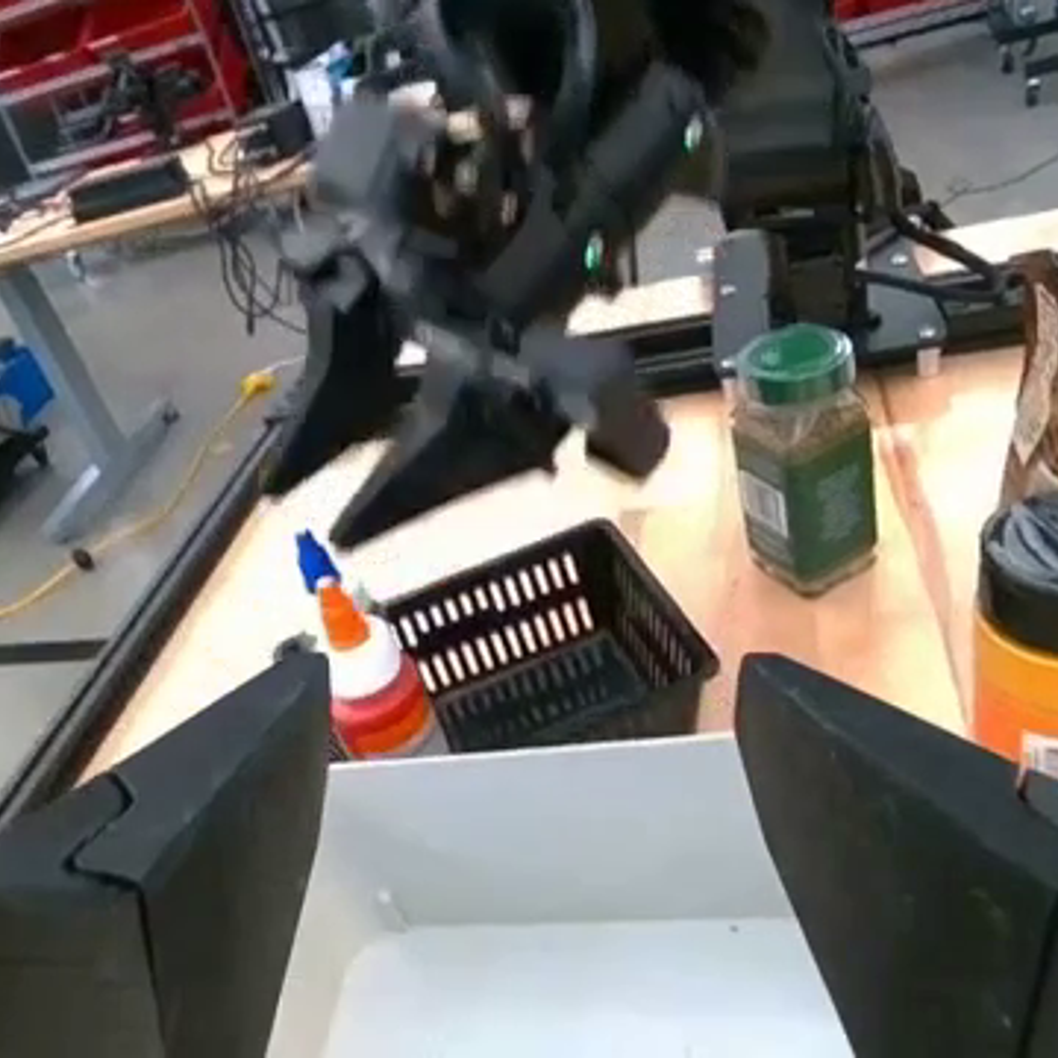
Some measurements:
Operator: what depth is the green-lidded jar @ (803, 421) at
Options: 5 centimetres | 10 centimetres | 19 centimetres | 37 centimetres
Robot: 37 centimetres
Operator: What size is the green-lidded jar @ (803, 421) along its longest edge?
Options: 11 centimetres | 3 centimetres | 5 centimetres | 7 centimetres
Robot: 11 centimetres
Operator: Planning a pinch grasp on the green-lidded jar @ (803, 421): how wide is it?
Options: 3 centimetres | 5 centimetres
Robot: 5 centimetres
